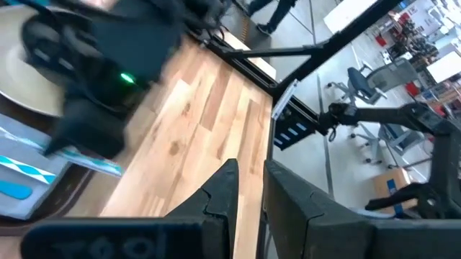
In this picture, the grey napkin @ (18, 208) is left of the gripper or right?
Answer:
Left.
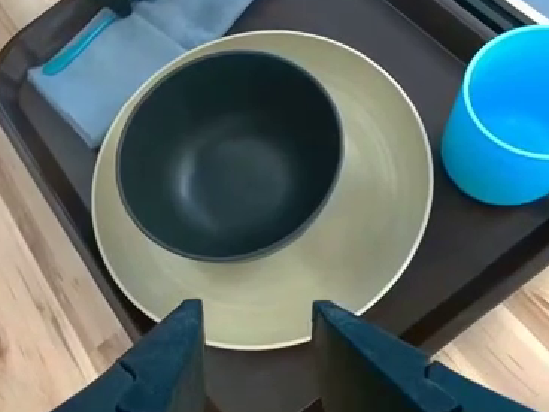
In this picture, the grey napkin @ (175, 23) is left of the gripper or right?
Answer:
Left.
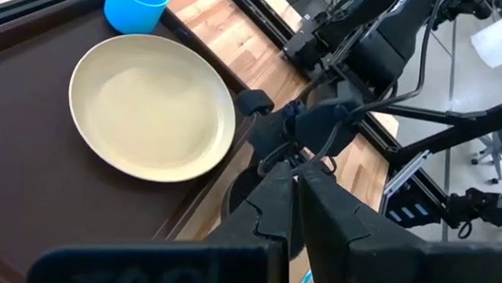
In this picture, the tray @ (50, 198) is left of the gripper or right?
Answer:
Left.
